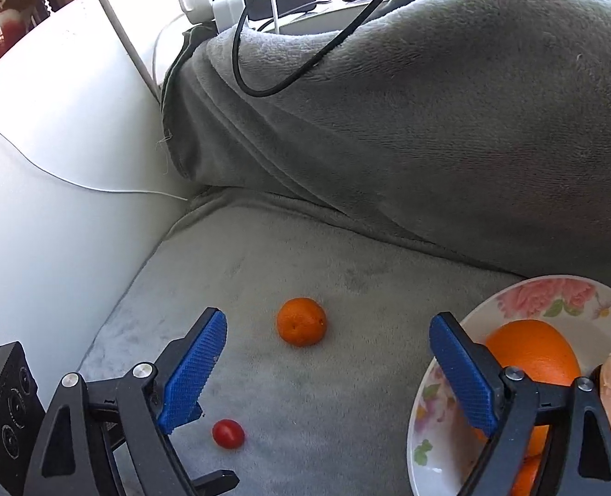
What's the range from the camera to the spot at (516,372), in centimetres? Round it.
6 cm
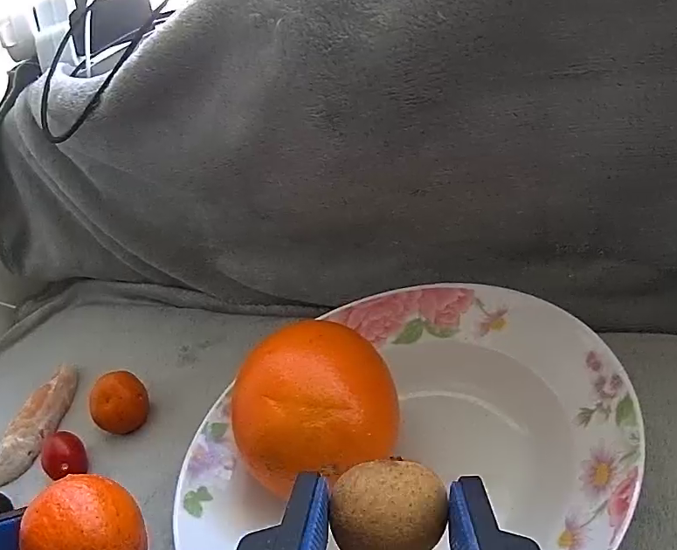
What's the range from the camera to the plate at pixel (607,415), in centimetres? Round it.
16 cm
